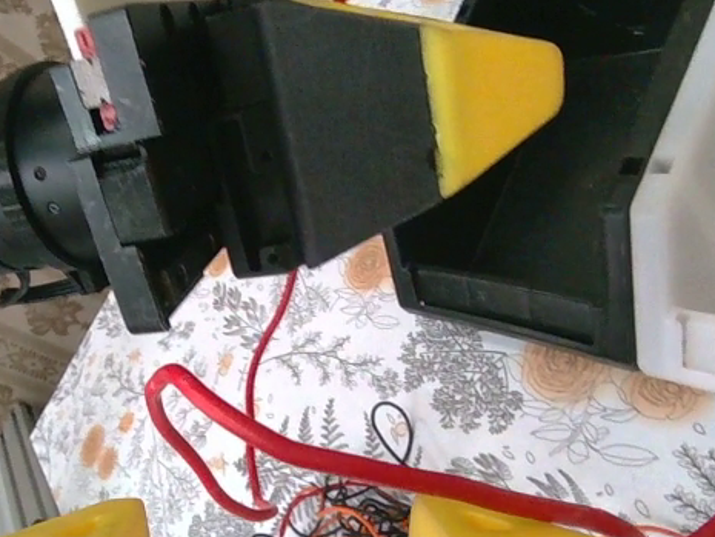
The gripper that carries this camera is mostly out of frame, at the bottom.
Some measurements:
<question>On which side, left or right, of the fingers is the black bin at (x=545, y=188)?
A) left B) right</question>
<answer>B)</answer>
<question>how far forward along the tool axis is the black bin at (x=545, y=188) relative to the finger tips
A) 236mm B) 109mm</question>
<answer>A)</answer>
